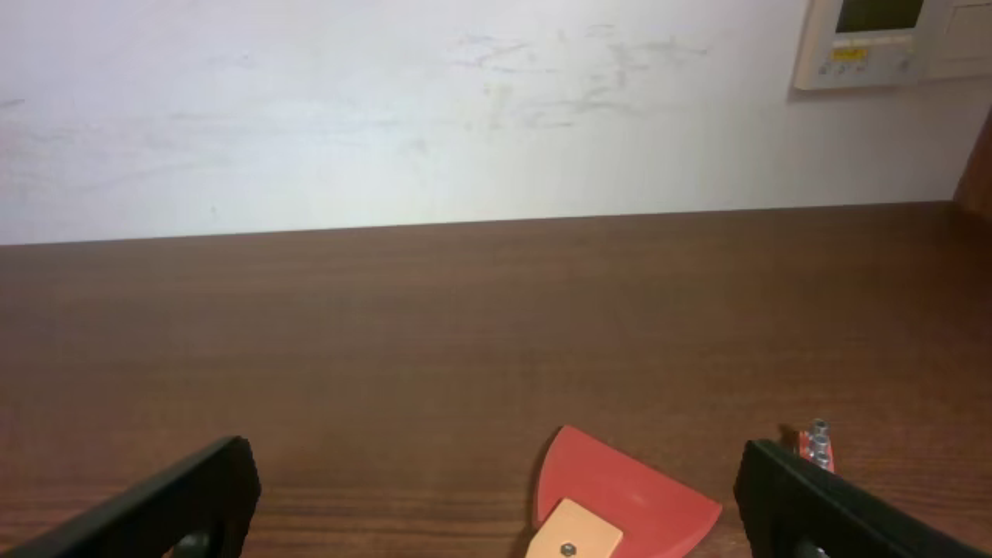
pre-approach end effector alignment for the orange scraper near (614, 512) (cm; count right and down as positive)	(6, 15)
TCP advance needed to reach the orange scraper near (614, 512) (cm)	11
